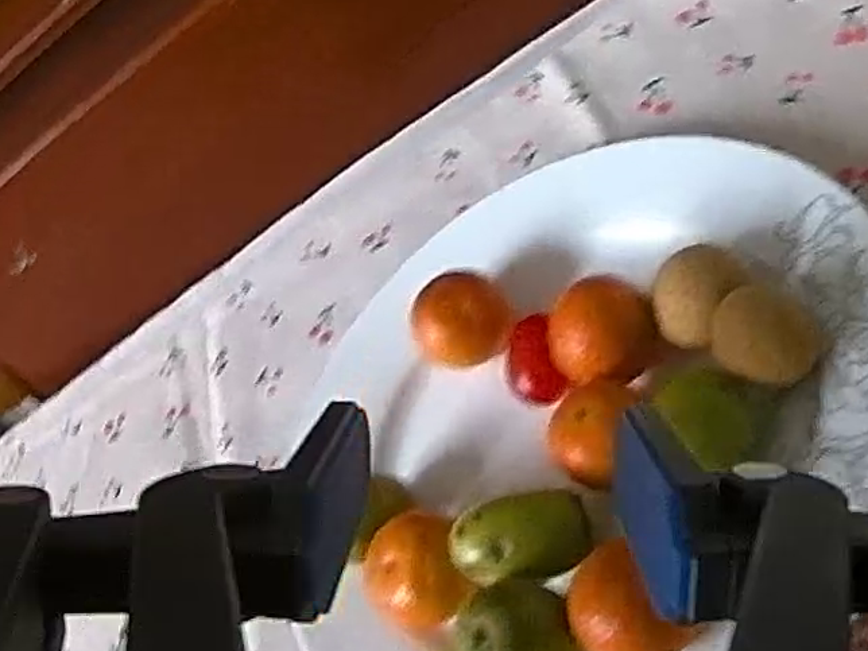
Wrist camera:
If this photo were printed on thin paper and viewed from the front, which side would the white plate at pixel [619, 206] be on, right or left? Return JSON. -> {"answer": "right"}
Cropping slivers off the image's upper edge, which object is lost sooner, the green fruit at pixel [530, 535] or the red cherry tomato at pixel [530, 371]? Return JSON. -> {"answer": "the red cherry tomato"}
